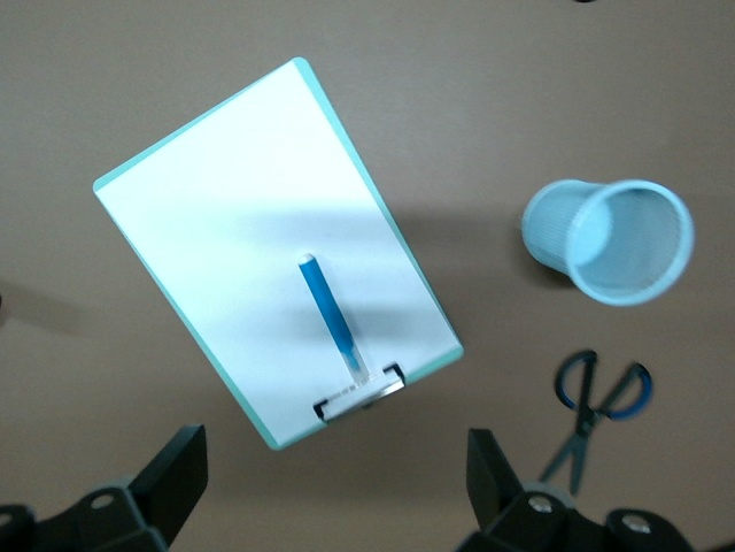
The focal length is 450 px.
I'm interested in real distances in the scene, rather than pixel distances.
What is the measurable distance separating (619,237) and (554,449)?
22.9cm

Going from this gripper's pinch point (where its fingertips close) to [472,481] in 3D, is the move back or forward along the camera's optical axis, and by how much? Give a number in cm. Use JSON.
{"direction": "back", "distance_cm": 2.3}

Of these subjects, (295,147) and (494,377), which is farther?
(494,377)

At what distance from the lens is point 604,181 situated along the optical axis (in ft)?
1.313

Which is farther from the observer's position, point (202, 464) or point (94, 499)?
point (202, 464)

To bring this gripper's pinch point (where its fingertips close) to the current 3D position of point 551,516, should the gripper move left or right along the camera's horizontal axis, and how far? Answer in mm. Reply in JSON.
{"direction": "right", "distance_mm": 52}

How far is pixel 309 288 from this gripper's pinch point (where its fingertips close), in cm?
25.4

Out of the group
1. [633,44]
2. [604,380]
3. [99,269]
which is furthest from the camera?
[604,380]

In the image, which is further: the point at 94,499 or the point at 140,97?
the point at 140,97

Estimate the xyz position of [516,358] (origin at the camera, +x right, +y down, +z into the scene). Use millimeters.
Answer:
(144, 79, 439)

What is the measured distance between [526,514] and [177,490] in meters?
0.095

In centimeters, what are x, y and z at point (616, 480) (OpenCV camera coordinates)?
(26.3, 21.6, 47.1)

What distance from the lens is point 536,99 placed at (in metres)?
0.384

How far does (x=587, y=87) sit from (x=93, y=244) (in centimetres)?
46.4

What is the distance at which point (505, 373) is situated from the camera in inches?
17.41

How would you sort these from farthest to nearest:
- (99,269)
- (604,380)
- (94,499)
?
(604,380) > (99,269) > (94,499)

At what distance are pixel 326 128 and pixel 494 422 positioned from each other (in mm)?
331

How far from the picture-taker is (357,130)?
388mm

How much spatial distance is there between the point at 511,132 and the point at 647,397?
0.978 feet

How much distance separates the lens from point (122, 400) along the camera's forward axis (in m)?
0.444

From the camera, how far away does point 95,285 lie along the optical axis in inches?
16.39

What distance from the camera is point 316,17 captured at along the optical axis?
1.206ft

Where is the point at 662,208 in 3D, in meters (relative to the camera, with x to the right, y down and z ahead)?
(0.215, -0.051, 0.325)

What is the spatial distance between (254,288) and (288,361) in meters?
0.080

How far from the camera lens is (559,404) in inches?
17.75

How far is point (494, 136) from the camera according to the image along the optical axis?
39.0 centimetres

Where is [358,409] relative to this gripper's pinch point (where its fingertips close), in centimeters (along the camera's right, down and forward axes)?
(-0.1, 7.4, 28.5)
